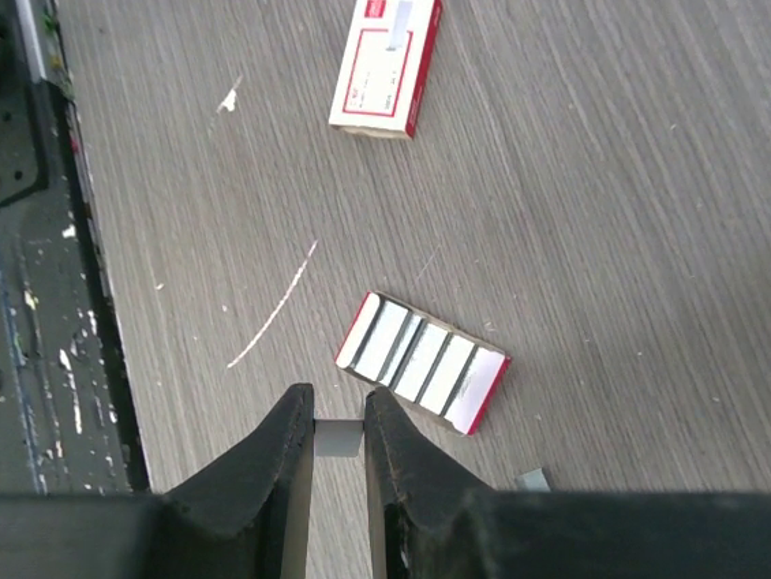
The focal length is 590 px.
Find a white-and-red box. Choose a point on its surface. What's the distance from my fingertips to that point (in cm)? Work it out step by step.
Where the fingertips would meet: pixel (337, 398), depth: about 14.9 cm
White-and-red box: pixel (370, 52), depth: about 28.1 cm
Ahead = object depth - fingertip depth = 28.1 - 14.9 = 13.2 cm
Right of the fingertips: about 1.3 cm
Down from the fingertips: about -14.9 cm
Distance = sqrt(ahead^2 + right^2 + down^2) = sqrt(13.2^2 + 1.3^2 + (-14.9)^2) = 19.9 cm
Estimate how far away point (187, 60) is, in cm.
33.1
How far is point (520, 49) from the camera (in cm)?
27.0
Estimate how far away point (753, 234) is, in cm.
23.4
